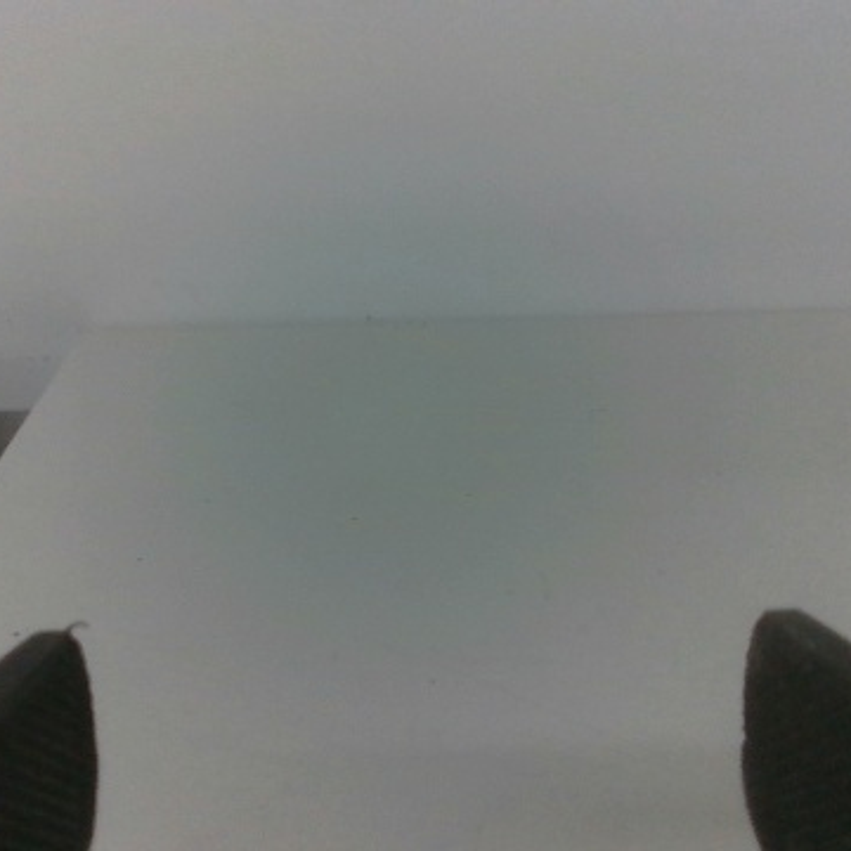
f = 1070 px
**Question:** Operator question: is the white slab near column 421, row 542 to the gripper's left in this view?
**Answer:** No

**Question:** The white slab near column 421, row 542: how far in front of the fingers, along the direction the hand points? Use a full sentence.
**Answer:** Only counting the approach direction, the white slab near column 421, row 542 is forward of the fingertip plane by 29.0 cm.

